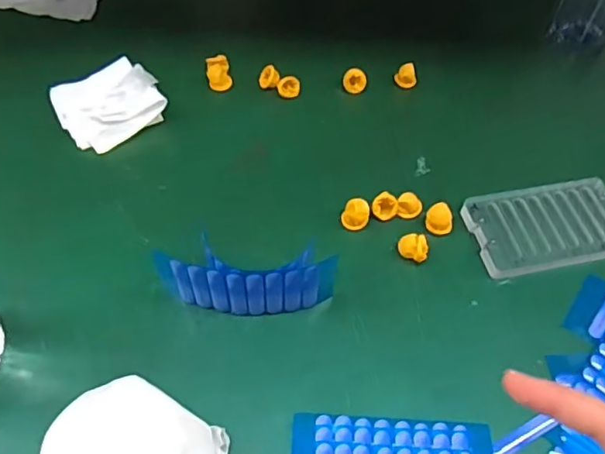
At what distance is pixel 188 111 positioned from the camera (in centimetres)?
48.6

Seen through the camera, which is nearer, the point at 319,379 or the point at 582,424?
the point at 582,424

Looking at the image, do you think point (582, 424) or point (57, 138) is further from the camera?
point (57, 138)

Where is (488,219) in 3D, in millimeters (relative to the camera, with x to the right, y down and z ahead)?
(142, -6, 411)

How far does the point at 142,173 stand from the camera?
443 millimetres

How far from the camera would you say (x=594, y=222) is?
1.369ft

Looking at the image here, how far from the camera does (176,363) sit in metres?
0.350

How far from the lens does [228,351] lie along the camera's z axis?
1.171 ft

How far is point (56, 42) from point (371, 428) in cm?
45.8

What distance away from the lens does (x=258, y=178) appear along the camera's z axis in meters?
0.450

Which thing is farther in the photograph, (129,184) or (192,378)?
(129,184)

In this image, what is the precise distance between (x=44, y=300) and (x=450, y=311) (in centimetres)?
27.2

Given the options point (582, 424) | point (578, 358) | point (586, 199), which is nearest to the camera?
point (582, 424)

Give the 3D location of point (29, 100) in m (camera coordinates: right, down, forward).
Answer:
(-0.239, -0.111, 0.493)

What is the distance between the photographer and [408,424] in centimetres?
33.0

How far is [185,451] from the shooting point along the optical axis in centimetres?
28.8

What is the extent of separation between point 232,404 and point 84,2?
17.57 inches

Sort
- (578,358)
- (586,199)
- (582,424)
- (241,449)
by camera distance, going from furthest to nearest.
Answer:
(586,199), (578,358), (241,449), (582,424)

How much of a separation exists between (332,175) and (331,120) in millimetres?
64

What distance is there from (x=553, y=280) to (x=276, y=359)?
211mm

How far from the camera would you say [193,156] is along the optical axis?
0.459 meters

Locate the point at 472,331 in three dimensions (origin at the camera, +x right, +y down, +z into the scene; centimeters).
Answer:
(11.7, 7.2, 37.0)

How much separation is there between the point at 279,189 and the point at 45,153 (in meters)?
0.191
